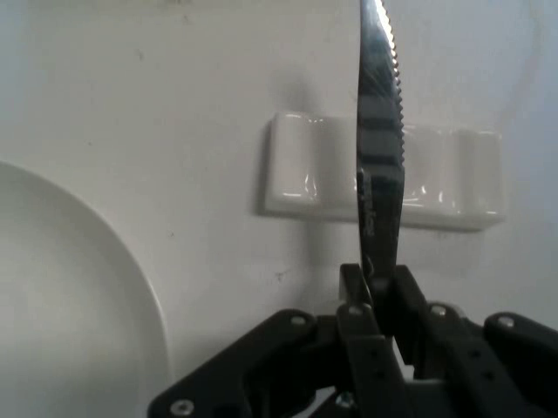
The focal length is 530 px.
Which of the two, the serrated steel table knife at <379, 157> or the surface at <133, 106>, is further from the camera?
The surface at <133, 106>

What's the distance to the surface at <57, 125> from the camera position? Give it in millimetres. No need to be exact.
227 millimetres

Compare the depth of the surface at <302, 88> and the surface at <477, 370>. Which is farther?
The surface at <302, 88>

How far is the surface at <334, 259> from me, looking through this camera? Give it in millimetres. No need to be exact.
227 millimetres

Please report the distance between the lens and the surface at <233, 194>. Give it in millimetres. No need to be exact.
228 millimetres

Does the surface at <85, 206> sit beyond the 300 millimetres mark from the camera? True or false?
False

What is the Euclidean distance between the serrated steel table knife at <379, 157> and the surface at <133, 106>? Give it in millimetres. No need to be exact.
117 millimetres

